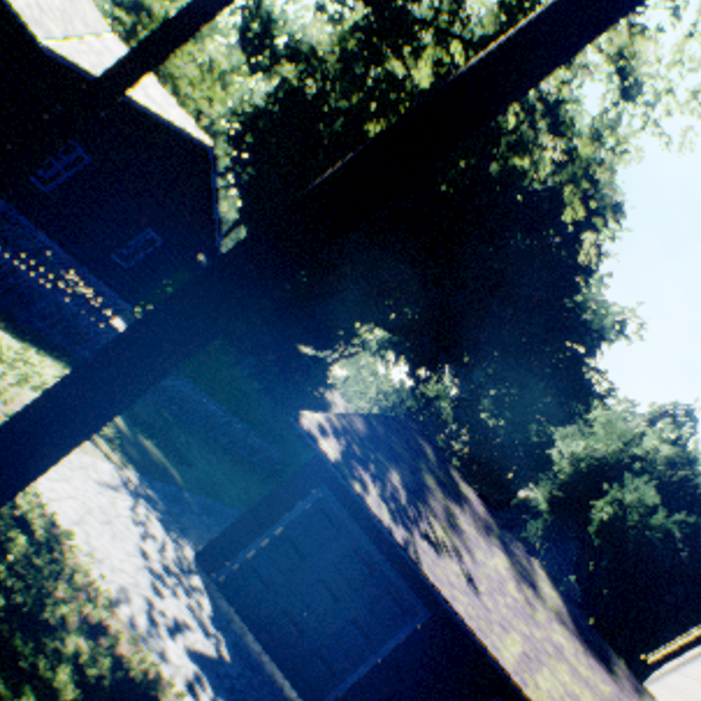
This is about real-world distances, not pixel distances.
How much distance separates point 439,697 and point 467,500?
5.95m

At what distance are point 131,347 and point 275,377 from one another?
40145 mm

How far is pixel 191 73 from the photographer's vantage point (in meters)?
80.4

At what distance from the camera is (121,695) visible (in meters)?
8.61

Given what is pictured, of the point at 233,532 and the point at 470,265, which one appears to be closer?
the point at 233,532

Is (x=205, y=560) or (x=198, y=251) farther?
(x=198, y=251)

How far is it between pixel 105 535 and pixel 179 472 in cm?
827

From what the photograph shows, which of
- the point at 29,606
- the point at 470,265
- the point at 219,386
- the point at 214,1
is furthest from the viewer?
the point at 470,265

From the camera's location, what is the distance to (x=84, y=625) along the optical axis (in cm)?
927

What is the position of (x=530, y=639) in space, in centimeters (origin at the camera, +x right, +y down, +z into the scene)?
(375, 601, 1450)

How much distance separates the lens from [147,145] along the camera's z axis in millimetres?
23822

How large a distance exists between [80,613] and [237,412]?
28623mm

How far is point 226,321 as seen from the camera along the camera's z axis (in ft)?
8.81

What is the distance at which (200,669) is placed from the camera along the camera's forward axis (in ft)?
37.1

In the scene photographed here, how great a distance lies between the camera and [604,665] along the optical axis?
1662cm

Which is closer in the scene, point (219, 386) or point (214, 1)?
point (214, 1)

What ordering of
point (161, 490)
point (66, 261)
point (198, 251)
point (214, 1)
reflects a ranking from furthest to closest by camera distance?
point (198, 251), point (66, 261), point (161, 490), point (214, 1)

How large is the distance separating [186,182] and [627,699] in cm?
2057

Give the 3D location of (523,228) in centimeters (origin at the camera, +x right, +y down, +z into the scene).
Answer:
(1019, -685, 4276)

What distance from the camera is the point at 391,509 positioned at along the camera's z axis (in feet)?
47.8

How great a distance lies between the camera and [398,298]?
43.7 m

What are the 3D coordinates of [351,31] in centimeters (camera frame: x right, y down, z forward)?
(14, -580, 1446)

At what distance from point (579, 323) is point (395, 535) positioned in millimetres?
32353
